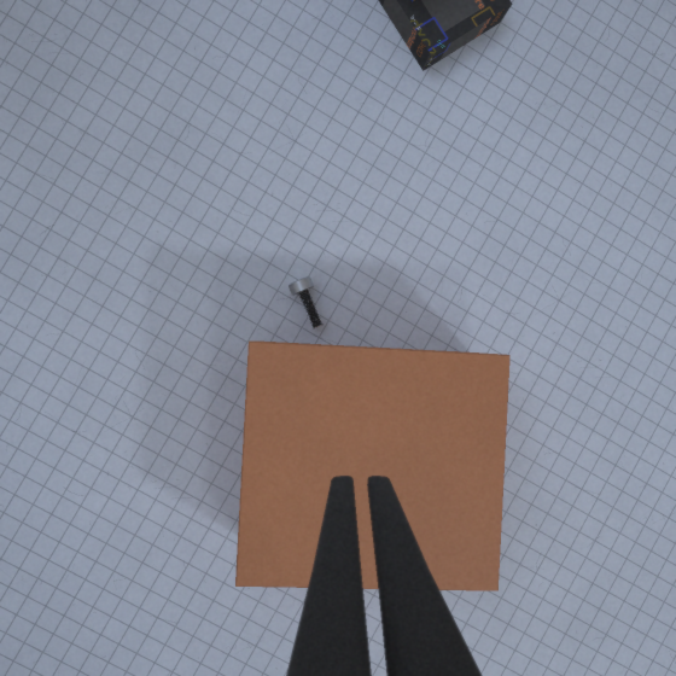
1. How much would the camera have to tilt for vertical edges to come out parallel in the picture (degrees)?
85°.
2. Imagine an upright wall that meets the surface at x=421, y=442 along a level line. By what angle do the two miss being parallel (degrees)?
90°.
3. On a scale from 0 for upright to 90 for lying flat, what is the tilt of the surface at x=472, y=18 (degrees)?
89°.
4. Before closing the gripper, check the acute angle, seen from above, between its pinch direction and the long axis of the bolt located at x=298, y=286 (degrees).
67°.
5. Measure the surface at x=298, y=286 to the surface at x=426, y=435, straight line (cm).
12.2 centimetres.
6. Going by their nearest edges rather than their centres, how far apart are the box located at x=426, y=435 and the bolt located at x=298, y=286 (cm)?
0.9 centimetres.
